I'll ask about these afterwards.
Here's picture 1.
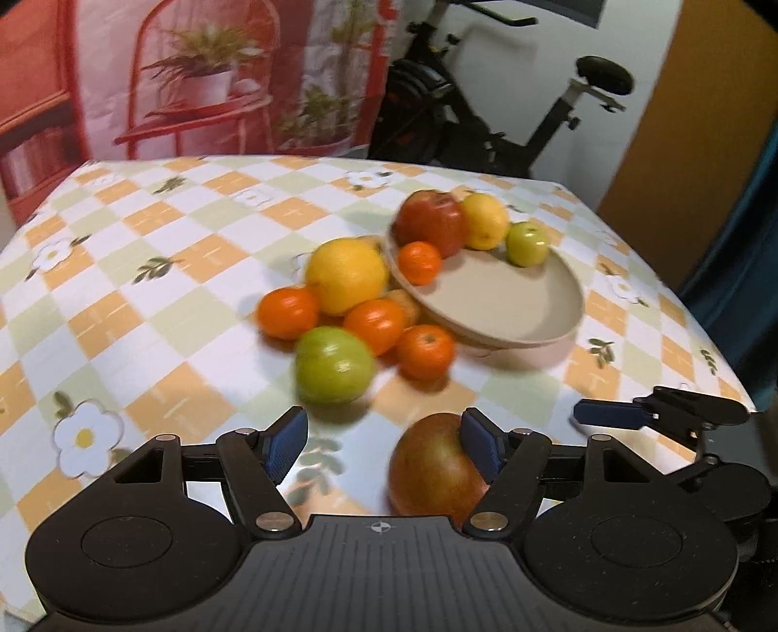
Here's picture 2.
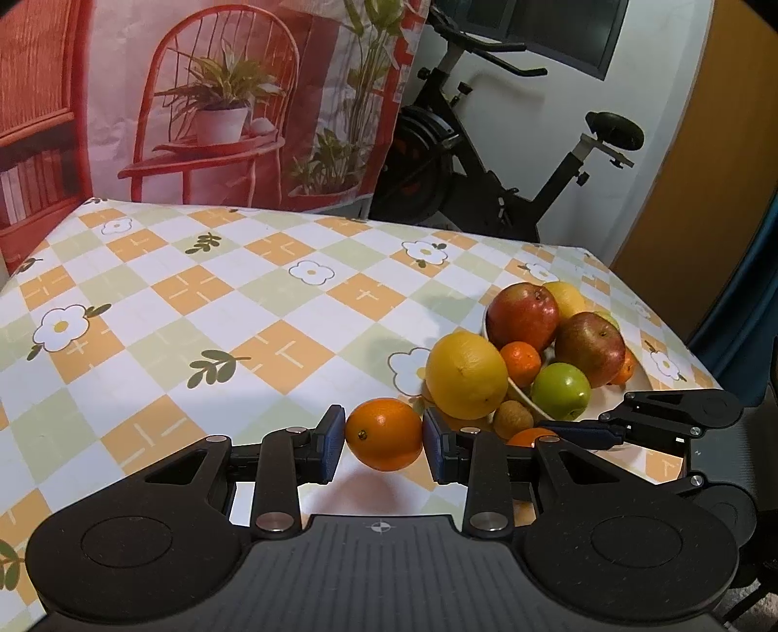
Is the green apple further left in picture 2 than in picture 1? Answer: no
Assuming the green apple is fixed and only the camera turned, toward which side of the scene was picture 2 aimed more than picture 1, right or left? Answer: left
